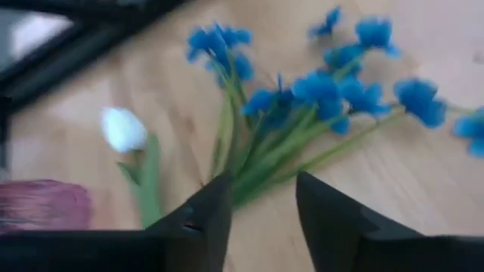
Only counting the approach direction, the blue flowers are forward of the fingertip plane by 67 mm.
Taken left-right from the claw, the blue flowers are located 30 mm right.
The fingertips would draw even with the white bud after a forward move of 109 mm.
